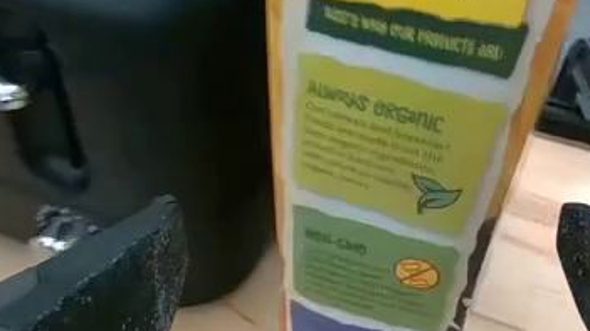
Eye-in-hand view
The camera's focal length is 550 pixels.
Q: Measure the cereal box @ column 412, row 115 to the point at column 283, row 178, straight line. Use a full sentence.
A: The Euclidean distance from the cereal box @ column 412, row 115 to the point at column 283, row 178 measures 46 millimetres.
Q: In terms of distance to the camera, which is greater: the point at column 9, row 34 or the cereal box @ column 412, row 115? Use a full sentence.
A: From the camera's viewpoint, the farther of the point at column 9, row 34 and the cereal box @ column 412, row 115 is the point at column 9, row 34.
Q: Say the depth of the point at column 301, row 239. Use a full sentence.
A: From where the picture was taken, the point at column 301, row 239 is about 172 millimetres away.
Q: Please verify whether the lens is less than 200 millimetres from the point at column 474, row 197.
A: Yes.
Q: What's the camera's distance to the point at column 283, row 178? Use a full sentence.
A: Along the camera's viewing axis, the point at column 283, row 178 is 156 millimetres out.
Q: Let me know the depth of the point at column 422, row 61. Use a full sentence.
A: The depth of the point at column 422, row 61 is 116 millimetres.
